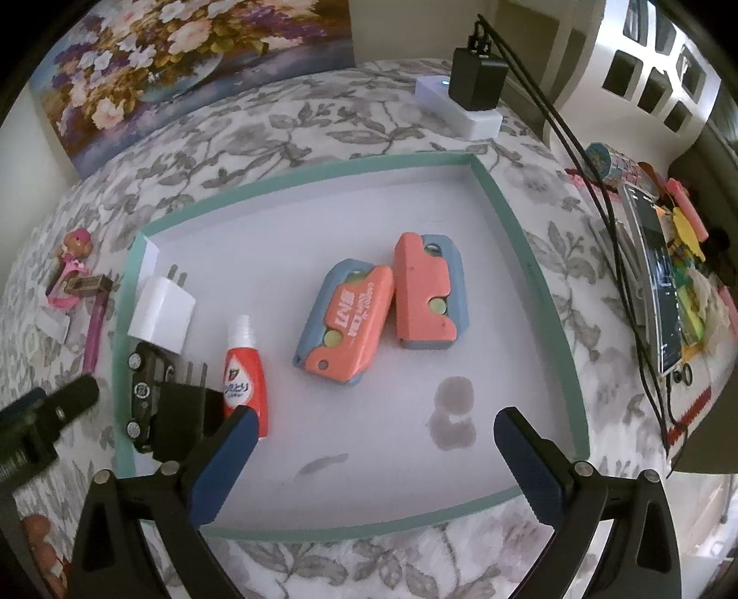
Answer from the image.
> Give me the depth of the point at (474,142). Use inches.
9.5 in
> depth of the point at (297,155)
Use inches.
9.2 in
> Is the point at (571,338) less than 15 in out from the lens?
yes
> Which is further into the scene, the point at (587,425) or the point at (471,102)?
the point at (471,102)
